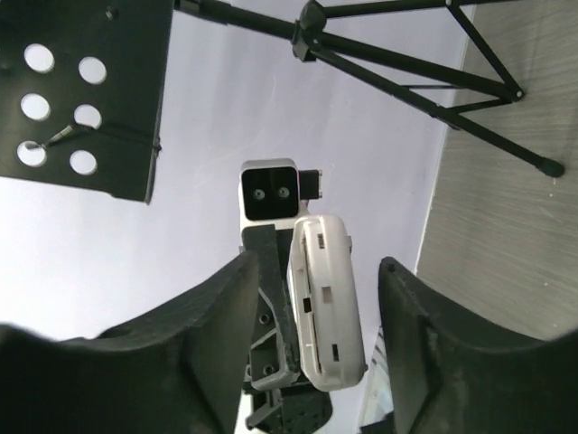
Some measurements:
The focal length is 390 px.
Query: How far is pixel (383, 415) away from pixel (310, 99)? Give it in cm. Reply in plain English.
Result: A string stretched from pixel (383, 415) to pixel (310, 99) would measure 61.0cm.
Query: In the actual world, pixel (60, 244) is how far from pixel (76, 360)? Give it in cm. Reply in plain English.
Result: The actual distance between pixel (60, 244) and pixel (76, 360) is close to 71.7cm.
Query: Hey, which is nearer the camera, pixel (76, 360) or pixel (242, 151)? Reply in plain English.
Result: Comparing how far pixel (76, 360) and pixel (242, 151) are from the camera, the nearer is pixel (76, 360).
